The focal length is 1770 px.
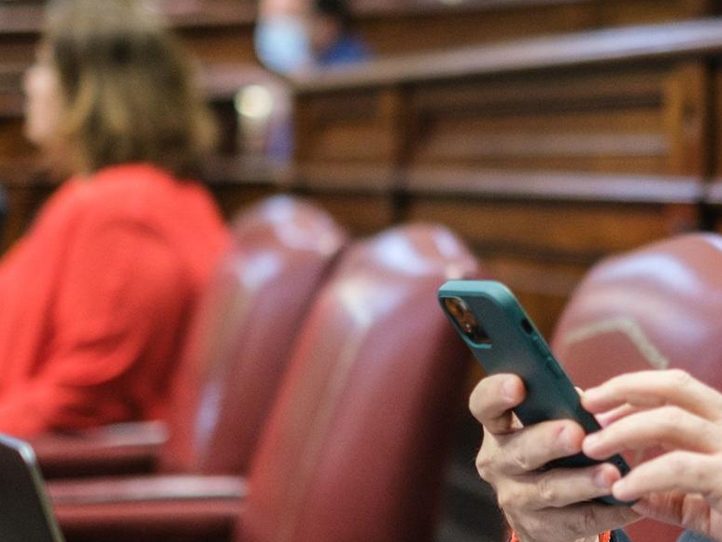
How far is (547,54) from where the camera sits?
10.9 feet

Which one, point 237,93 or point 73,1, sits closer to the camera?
point 73,1

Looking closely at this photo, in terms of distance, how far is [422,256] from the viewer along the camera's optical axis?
2.32 metres

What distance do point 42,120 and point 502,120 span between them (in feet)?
3.04

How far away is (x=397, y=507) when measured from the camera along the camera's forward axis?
2.19 metres

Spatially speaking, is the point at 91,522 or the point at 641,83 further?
the point at 641,83

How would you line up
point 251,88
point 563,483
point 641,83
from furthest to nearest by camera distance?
point 251,88 > point 641,83 > point 563,483

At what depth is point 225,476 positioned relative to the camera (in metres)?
2.83

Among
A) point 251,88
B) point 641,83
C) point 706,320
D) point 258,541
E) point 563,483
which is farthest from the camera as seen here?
point 251,88

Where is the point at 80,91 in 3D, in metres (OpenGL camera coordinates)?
(-0.55, 0.36, -3.60)

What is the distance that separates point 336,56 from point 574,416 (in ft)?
20.7

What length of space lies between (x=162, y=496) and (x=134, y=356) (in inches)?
30.1

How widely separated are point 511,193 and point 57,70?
941mm

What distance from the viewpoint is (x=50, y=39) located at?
365cm

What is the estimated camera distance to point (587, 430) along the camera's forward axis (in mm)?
1090

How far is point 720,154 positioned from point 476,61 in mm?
1082

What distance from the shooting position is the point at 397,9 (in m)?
8.22

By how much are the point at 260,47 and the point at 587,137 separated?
5.05 metres

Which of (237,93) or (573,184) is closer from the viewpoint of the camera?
(573,184)

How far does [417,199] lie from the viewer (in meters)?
4.12

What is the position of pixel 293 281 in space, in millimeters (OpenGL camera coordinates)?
(-105, -17, -2841)

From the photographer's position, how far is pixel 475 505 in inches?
156

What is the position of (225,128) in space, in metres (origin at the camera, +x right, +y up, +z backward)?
(-0.49, 0.53, -6.64)
